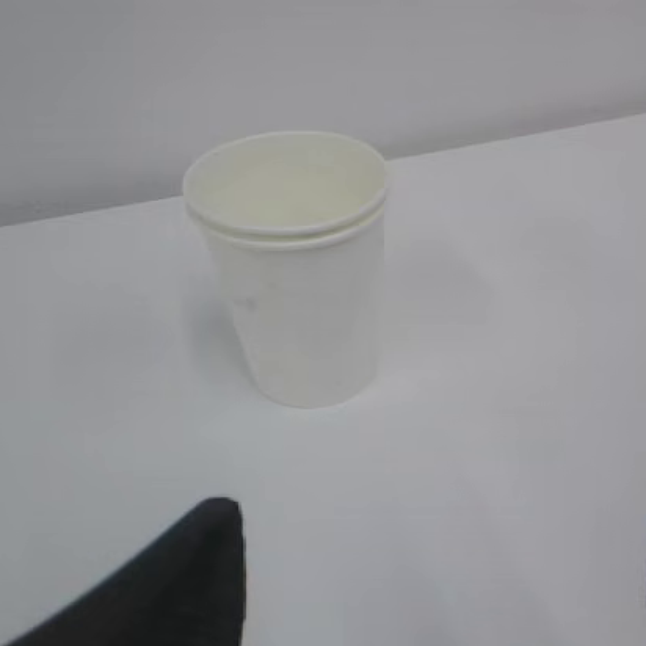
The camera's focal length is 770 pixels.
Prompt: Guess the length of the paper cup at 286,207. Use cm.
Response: Around 10.2 centimeters, longest side.

